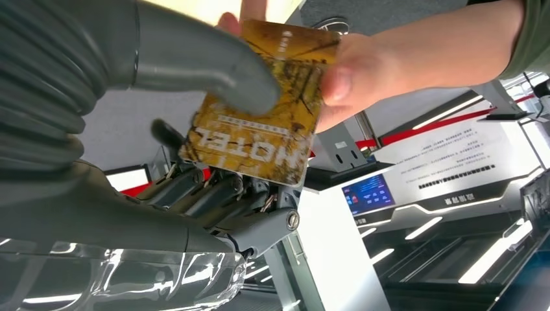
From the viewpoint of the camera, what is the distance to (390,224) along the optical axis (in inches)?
230.46

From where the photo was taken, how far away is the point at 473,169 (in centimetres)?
557.1

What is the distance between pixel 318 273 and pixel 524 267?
7.418ft

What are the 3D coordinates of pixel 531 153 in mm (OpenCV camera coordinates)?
(4816, -111, 5177)

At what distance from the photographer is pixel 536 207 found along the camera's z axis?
3735 millimetres

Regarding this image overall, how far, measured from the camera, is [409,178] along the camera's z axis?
6.119m

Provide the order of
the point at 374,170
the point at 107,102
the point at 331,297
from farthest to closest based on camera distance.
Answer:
the point at 331,297
the point at 107,102
the point at 374,170

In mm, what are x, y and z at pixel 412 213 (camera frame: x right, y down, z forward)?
(2870, 1127, 5755)

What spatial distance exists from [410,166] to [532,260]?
10.353 feet

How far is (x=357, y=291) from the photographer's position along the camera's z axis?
3349mm

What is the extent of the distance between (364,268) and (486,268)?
1466 mm

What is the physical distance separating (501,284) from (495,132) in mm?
3725

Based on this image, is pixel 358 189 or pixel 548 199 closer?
pixel 548 199

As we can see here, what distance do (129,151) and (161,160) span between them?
0.361m

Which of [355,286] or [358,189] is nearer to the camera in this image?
[355,286]

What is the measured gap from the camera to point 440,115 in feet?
18.839

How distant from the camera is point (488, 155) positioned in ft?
17.956

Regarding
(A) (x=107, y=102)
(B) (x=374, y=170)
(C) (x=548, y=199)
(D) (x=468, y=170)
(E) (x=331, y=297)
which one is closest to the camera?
(B) (x=374, y=170)

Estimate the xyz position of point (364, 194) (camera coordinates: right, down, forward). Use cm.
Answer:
(197.8, 78.3, 613.7)

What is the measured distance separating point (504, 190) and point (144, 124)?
628.3 centimetres

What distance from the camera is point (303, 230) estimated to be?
3.255 metres

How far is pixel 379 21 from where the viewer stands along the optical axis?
7.055ft

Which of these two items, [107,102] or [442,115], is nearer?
[107,102]
